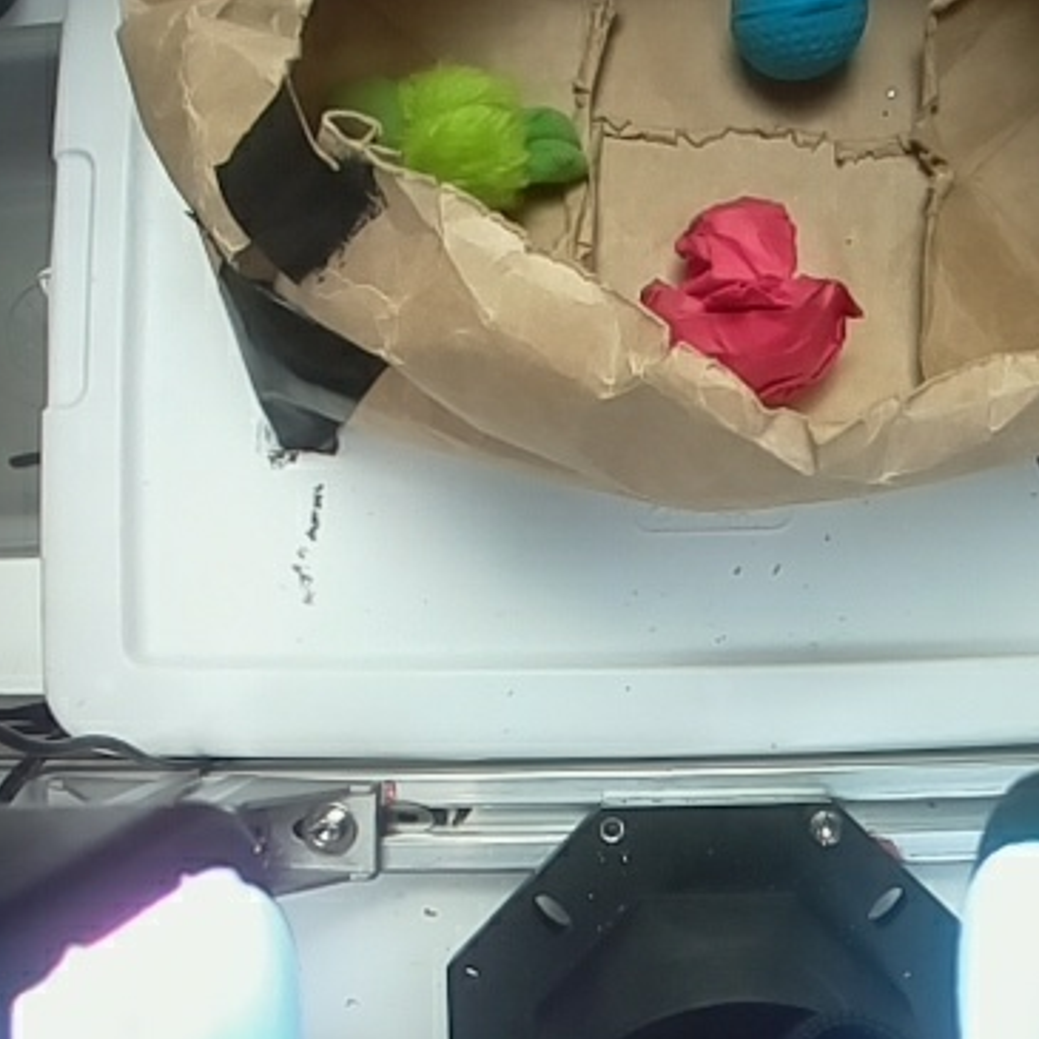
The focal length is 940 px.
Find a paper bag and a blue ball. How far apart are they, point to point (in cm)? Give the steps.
Paper bag: at (584, 417), depth ≈ 17.5 cm
Blue ball: at (801, 7), depth ≈ 26.2 cm
Gap in the image plane ≈ 14.2 cm
Depth gap = 26.2 - 17.5 = 8.7 cm
Total distance = √(gap in the image plane² + depth gap²) = √(14.2² + 8.7²) = 16.7 cm
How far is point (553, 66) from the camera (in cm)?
28.7
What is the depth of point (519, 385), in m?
0.176
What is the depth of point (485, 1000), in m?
0.262
